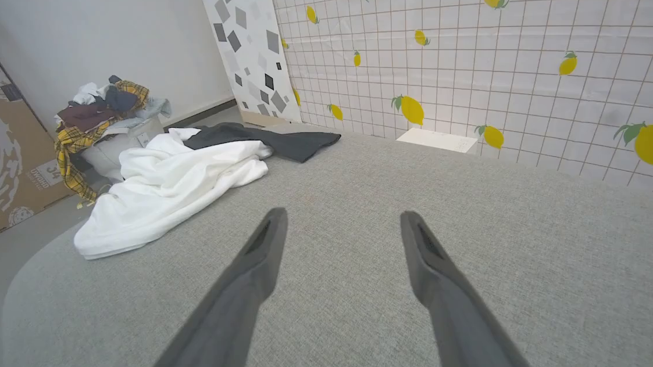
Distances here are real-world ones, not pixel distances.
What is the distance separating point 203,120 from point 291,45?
109.8 cm

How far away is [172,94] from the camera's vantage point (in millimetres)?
1852

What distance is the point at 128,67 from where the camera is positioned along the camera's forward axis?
1650mm

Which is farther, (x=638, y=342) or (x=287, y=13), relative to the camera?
(x=287, y=13)

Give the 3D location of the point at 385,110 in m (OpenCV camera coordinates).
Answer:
(0.209, -0.257, 1.003)

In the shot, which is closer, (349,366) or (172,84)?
(349,366)

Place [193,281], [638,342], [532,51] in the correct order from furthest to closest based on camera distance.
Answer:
1. [532,51]
2. [193,281]
3. [638,342]

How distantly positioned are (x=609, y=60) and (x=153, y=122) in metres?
1.597

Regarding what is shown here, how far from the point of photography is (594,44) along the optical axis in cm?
56.0

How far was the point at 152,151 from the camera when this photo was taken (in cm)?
41.8

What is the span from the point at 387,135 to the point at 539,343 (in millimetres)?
939

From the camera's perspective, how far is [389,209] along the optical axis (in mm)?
284

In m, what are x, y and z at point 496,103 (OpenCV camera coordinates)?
(0.452, -0.213, 0.750)

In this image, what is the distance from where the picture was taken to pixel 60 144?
3.749 feet

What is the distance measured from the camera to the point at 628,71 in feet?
1.782

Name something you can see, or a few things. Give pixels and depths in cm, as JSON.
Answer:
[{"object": "garment", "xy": [175, 187], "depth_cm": 35.8}]

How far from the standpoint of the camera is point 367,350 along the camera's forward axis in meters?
0.176

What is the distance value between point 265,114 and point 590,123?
1334 millimetres
